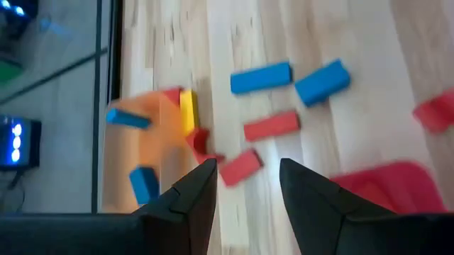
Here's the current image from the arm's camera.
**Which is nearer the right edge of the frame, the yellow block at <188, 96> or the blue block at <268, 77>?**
the blue block

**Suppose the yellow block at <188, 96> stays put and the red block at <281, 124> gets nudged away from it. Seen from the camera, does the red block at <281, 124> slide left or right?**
right

